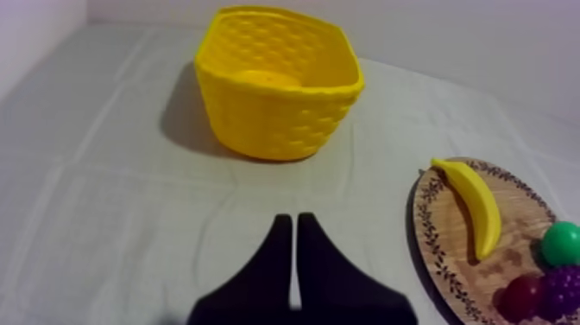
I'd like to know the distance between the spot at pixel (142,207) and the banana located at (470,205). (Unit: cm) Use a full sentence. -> The distance from the spot at pixel (142,207) to the banana located at (470,205) is 40.1 centimeters.
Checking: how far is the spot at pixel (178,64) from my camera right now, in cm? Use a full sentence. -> The spot at pixel (178,64) sits 53.5 centimeters from the camera.
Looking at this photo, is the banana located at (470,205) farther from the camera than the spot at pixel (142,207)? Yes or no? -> yes
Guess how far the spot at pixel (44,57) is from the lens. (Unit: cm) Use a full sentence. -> Seen from the camera, the spot at pixel (44,57) lies at a depth of 49.2 centimeters.
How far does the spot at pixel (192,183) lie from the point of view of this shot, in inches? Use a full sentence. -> Looking through the camera, the spot at pixel (192,183) is about 14.2 inches away.
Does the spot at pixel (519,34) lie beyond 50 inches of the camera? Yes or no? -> no
